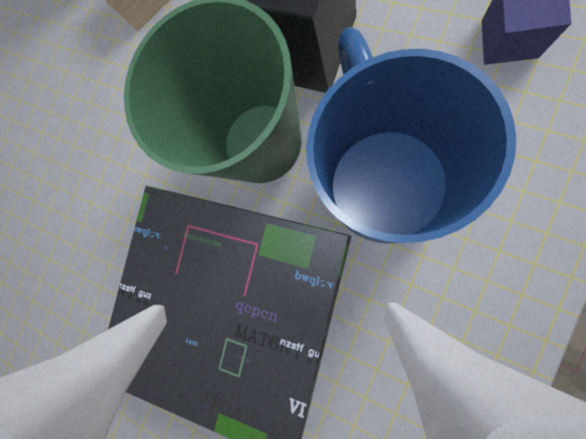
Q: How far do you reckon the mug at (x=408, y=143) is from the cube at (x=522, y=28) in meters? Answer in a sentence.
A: From the mug at (x=408, y=143) to the cube at (x=522, y=28) it is 0.079 meters.
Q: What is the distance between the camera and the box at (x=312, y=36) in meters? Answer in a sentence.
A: The box at (x=312, y=36) has a depth from the camera of 0.157 meters.
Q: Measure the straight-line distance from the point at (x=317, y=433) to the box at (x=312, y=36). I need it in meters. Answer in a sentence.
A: The distance of the point at (x=317, y=433) from the box at (x=312, y=36) is about 0.239 meters.
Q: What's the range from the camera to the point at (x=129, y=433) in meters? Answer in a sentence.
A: The point at (x=129, y=433) is at a depth of 0.230 meters.
